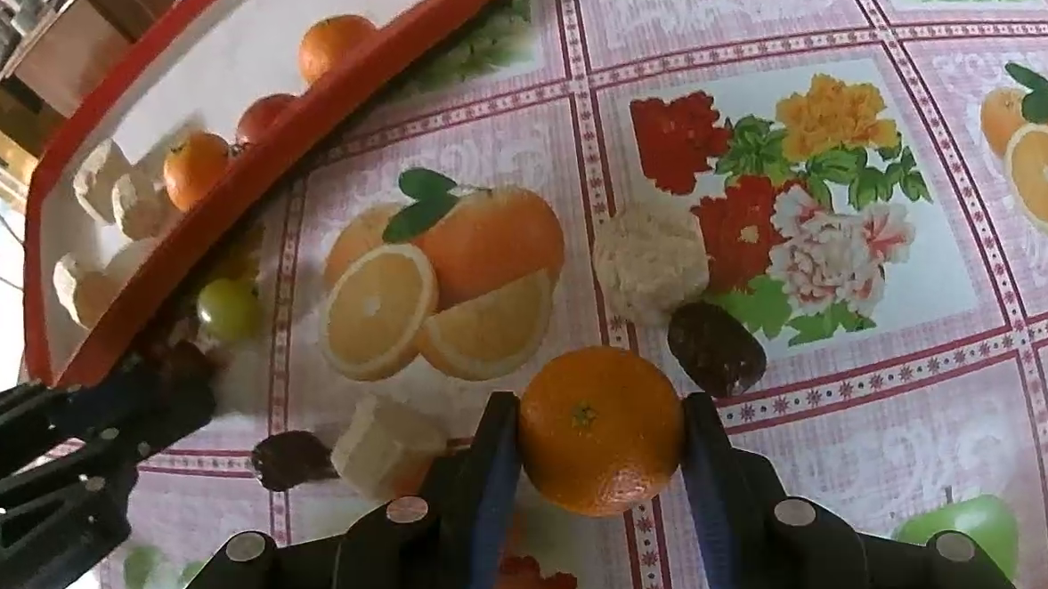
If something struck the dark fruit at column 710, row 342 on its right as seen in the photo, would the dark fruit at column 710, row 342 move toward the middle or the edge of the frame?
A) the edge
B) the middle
B)
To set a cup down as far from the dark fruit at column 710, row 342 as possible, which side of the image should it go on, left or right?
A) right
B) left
B)
